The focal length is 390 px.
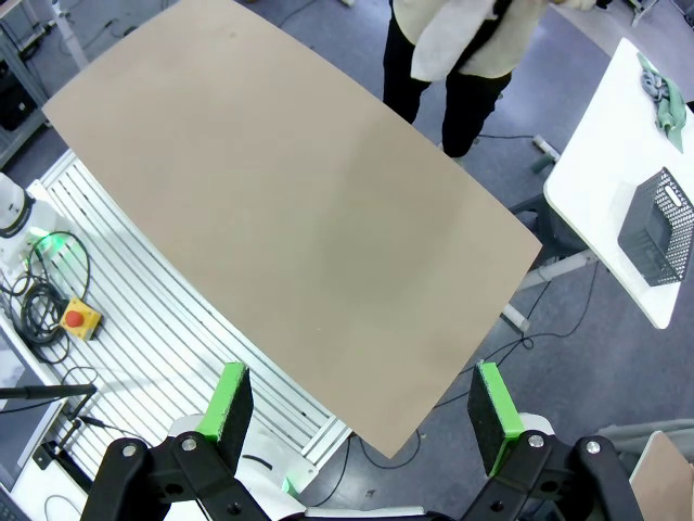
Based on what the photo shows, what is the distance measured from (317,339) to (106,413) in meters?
0.545

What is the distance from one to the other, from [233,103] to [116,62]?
387mm

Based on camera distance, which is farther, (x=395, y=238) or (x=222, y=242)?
(x=395, y=238)

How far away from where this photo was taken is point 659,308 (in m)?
0.911

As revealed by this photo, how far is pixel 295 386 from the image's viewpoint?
843mm

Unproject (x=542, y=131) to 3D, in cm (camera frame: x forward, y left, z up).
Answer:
(210.9, -118.7, 83.7)

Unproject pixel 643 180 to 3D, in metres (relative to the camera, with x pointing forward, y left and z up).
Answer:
(1.010, -0.966, 0.289)

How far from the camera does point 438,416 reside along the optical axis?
1.638m

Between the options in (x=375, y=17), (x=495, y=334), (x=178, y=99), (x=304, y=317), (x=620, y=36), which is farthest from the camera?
(x=620, y=36)

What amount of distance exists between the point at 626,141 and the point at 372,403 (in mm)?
1159

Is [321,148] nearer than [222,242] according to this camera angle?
No

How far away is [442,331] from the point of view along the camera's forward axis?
30.62 inches

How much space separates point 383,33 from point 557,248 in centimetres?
160.3

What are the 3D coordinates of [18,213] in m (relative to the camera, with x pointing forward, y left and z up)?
(0.664, 0.753, 0.127)

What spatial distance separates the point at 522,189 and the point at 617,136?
3.130ft

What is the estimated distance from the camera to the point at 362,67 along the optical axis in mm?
1981

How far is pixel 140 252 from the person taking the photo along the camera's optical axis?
852mm

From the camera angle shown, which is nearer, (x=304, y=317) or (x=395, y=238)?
(x=304, y=317)

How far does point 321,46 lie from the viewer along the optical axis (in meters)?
1.982

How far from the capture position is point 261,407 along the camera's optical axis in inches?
32.19

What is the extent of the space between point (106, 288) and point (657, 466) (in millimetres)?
1731

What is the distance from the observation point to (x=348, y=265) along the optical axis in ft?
2.555

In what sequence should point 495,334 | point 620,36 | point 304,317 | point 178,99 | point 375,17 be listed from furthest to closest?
point 620,36 → point 375,17 → point 495,334 → point 178,99 → point 304,317
